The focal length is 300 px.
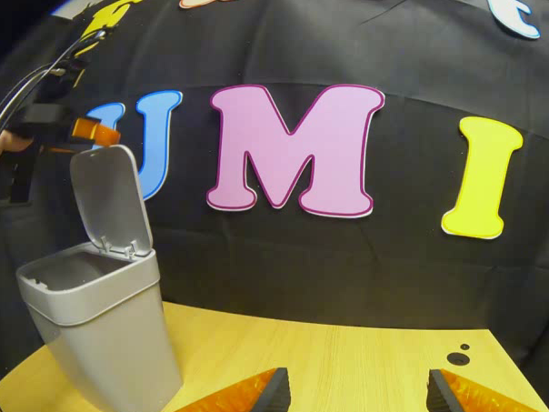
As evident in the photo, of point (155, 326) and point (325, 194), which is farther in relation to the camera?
point (325, 194)

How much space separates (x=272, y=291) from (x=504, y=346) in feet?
2.290

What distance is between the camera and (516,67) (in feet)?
1.437

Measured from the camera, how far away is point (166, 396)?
379mm

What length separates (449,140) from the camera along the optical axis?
0.495 m

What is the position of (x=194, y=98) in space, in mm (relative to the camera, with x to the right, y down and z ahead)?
(-189, -274, 590)

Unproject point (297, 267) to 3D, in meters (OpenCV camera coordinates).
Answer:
(0.049, 0.153, 0.618)

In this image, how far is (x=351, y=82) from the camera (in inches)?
20.60

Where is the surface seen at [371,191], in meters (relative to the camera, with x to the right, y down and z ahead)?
(0.185, -0.036, 0.541)

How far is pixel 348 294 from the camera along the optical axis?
2.001ft

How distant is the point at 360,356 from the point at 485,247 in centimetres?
39.8

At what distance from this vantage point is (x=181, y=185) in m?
0.623

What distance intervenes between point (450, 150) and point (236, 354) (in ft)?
2.148

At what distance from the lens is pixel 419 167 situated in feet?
1.689

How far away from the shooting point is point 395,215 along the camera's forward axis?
540 mm

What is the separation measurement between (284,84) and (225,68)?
0.148 meters

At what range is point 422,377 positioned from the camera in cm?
40.9

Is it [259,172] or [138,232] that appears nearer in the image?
[138,232]

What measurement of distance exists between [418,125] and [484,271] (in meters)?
0.406

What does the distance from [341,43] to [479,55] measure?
316 mm

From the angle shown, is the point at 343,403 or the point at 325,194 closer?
the point at 343,403
